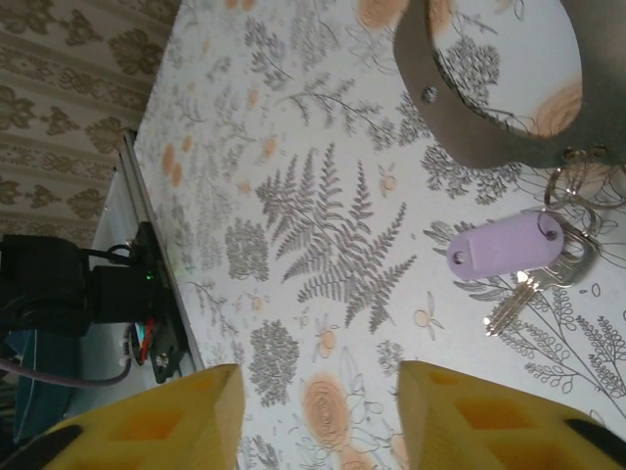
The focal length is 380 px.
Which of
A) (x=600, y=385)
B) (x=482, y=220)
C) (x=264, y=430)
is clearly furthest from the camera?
(x=264, y=430)

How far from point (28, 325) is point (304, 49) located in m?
0.333

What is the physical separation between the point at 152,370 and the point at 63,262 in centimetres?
15.9

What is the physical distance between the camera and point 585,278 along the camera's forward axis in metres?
0.138

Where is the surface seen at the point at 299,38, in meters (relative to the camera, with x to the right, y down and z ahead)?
(-0.012, -0.147, 0.285)

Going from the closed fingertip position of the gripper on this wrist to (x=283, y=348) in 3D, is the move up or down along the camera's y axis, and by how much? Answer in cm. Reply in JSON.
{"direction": "down", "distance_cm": 4.2}

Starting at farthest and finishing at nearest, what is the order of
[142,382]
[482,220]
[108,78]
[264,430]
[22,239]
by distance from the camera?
1. [108,78]
2. [142,382]
3. [22,239]
4. [264,430]
5. [482,220]

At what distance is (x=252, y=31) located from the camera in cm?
34.0

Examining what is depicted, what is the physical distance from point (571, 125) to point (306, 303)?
172 mm

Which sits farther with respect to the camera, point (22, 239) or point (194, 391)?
point (22, 239)

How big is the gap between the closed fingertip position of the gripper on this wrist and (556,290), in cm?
10.5

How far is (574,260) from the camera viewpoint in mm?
140

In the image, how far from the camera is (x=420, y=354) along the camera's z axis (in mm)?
184

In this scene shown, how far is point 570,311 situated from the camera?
0.459 feet

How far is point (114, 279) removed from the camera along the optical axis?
0.395 meters

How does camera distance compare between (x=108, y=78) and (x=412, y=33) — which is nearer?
(x=412, y=33)

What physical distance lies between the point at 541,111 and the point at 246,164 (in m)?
0.227

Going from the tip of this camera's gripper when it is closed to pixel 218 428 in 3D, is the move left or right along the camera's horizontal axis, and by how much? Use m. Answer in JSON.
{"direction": "left", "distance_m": 0.020}

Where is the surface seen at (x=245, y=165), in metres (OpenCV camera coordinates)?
(-0.059, -0.058, 0.326)

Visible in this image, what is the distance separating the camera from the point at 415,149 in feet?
0.650

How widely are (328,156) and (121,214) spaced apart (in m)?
0.452

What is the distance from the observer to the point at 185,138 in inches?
16.97

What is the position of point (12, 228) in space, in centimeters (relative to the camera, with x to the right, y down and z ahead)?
(-51.8, -1.0, 64.4)

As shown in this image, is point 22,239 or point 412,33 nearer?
point 412,33

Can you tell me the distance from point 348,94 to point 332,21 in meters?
0.061

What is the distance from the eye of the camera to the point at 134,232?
529mm

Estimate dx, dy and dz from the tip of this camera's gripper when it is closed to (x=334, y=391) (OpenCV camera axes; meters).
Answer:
(0.010, 0.056, 0.131)
